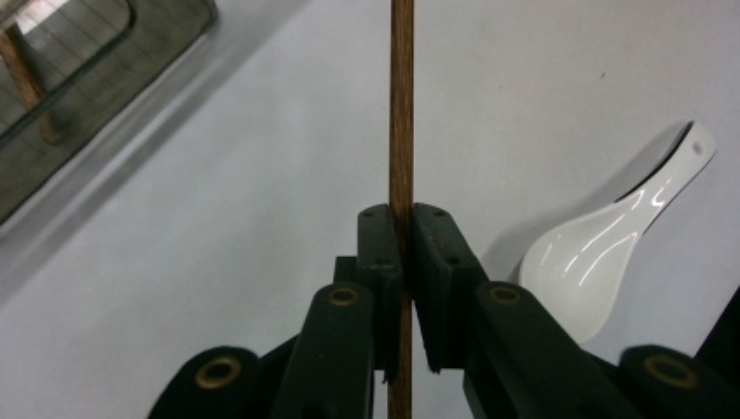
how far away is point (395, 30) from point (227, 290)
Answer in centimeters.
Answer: Best guess: 12.3 centimeters.
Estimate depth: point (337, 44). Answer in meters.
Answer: 0.181 meters or so.
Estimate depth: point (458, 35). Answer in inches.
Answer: Maybe 7.3 inches.
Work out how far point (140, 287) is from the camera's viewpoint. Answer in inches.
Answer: Maybe 6.2 inches.
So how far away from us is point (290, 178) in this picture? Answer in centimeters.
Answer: 16.9 centimeters, roughly.
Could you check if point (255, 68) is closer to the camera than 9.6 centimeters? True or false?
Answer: False.
